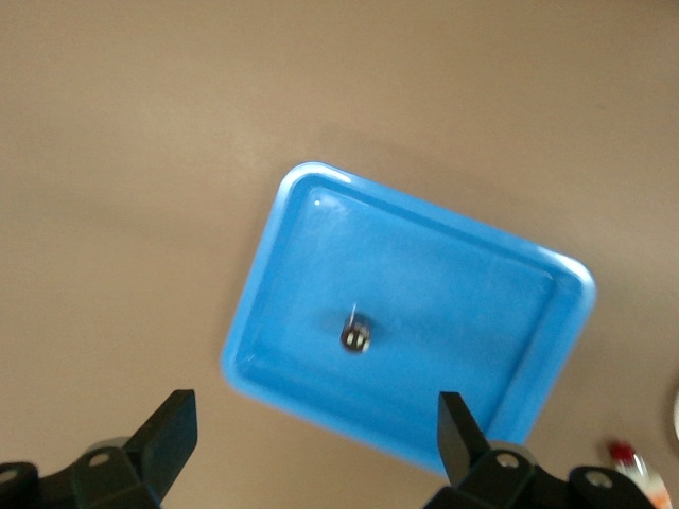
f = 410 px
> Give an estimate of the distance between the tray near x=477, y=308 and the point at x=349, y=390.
0.171 m
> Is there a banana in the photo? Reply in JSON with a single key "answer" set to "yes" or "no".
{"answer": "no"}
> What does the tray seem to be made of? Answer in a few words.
Smooth, shiny plastic
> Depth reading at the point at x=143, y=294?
0.474 m
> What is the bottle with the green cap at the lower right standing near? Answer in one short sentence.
The cap of the bottle at the lower right is red, not green, and it is near the black gripper finger.
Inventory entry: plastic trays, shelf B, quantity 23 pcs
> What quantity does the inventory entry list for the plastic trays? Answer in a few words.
23 pcs
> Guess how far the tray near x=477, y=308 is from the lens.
0.445 m
